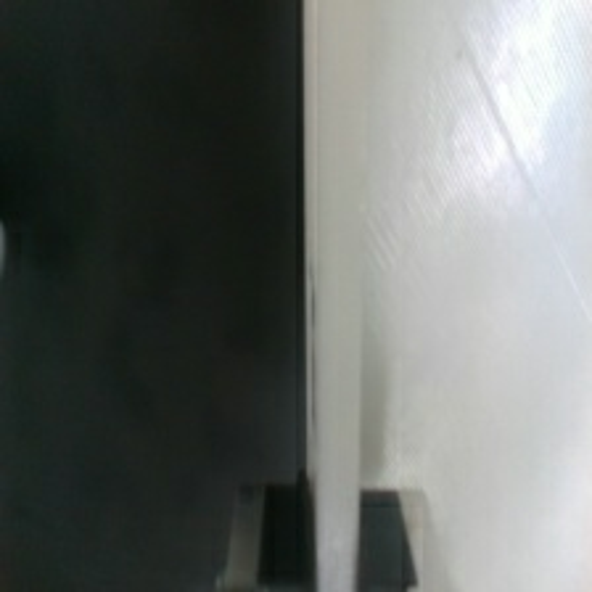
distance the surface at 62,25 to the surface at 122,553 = 12 cm
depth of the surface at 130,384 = 17 cm
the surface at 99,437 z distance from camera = 17 cm
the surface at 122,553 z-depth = 18 cm
